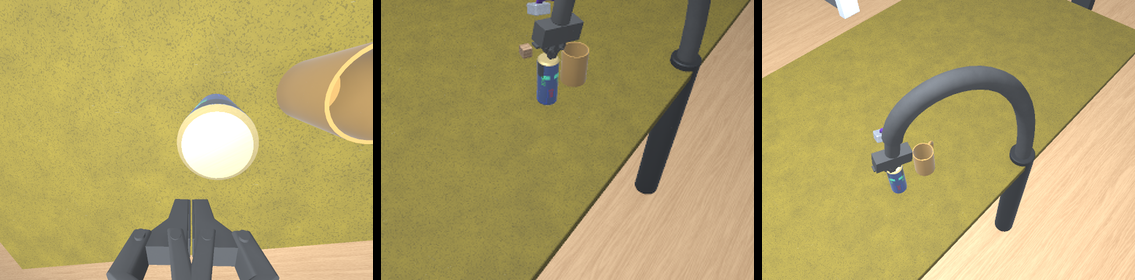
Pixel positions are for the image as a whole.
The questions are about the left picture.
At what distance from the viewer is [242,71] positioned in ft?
0.672

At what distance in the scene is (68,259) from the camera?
401 mm

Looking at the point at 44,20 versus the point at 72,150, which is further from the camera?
the point at 72,150

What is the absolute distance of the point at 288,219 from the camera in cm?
26.2

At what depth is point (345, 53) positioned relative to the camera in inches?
4.58

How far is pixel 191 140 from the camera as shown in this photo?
103mm

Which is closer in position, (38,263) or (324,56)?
(324,56)

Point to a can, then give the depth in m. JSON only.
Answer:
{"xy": [217, 139], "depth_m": 0.100}

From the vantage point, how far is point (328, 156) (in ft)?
0.724

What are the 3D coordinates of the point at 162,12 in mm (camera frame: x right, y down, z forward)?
(-30, -158, 199)

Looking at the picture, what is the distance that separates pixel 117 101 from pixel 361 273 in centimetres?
163.7

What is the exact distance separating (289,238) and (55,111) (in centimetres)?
45.1

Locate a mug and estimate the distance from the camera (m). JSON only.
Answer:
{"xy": [346, 96], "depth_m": 0.179}

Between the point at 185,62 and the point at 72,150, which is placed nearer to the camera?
the point at 185,62

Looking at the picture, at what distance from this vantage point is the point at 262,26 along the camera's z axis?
0.612ft

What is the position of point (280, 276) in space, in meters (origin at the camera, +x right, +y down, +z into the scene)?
(0.639, 0.929, 1.096)

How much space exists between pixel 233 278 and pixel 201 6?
1568 millimetres

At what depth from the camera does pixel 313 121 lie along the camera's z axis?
0.144m

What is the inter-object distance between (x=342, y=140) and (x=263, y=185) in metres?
0.118
